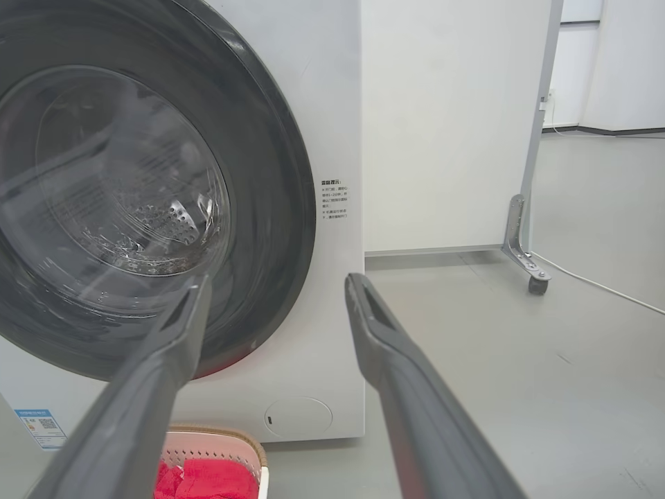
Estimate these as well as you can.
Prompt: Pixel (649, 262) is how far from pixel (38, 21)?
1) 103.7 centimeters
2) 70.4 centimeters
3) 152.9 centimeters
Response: 3

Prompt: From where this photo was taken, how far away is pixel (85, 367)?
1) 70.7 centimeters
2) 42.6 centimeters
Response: 2

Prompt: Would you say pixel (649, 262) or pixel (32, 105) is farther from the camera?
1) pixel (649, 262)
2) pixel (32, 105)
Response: 1

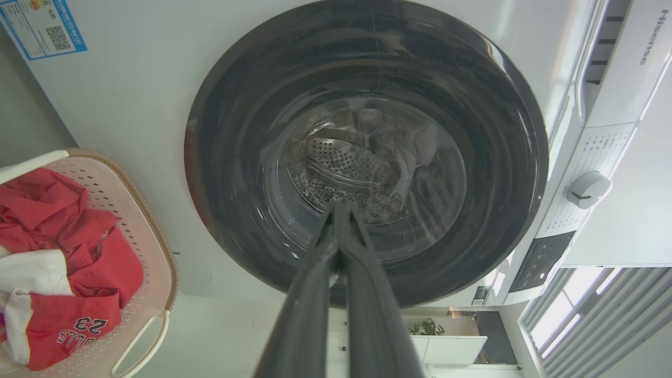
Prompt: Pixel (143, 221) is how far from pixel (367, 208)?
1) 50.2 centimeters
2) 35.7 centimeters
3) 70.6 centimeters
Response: 2

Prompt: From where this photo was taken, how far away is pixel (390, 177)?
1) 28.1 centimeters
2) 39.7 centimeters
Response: 2

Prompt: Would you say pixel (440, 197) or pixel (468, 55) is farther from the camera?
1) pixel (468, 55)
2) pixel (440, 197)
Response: 2

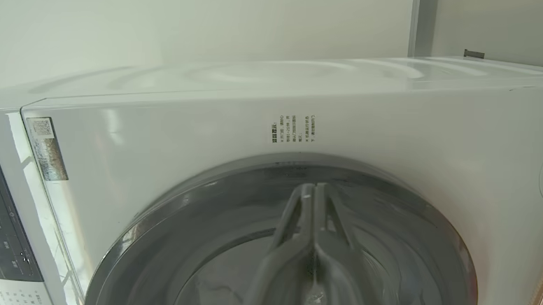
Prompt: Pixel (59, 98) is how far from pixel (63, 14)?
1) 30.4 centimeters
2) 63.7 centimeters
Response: 2

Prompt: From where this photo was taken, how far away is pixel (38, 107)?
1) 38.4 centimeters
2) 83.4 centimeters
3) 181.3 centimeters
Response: 1

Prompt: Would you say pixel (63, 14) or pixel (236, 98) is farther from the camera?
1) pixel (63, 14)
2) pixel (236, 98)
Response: 1

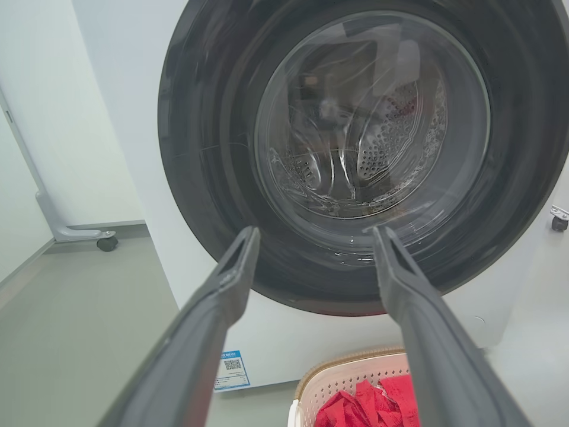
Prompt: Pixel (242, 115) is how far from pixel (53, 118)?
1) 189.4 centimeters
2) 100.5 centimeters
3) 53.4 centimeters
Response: 2

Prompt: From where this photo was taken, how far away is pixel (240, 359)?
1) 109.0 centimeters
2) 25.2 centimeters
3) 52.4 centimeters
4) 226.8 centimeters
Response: 3

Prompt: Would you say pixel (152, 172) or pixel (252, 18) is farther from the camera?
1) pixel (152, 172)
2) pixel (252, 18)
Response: 1

